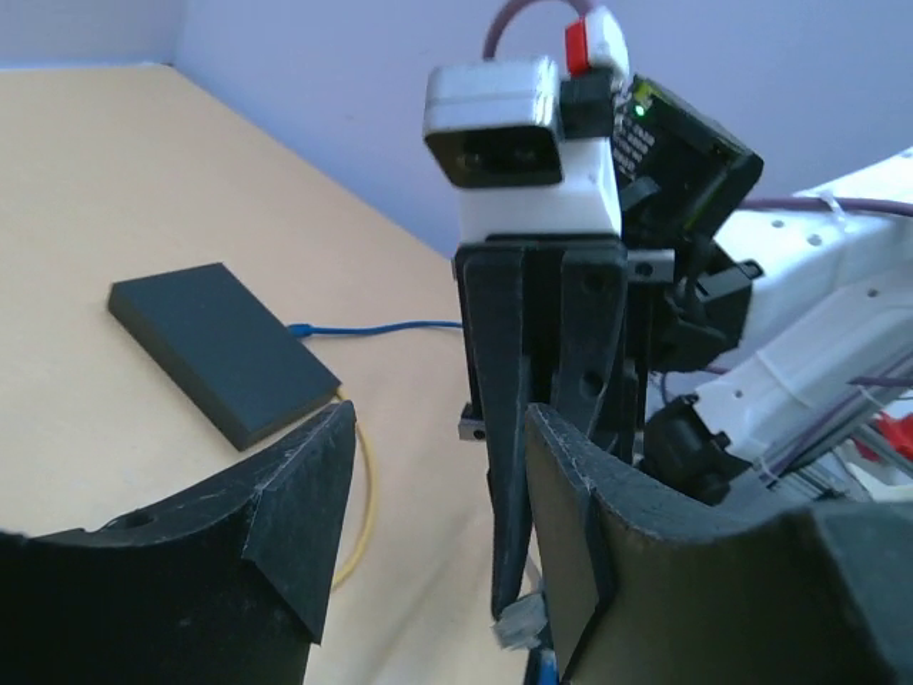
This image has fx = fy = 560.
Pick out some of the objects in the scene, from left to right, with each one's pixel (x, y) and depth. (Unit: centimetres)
- black rectangular box: [216, 340], 42.0 cm
- blue cable: [298, 330], 50.2 cm
- yellow cable: [355, 557], 38.0 cm

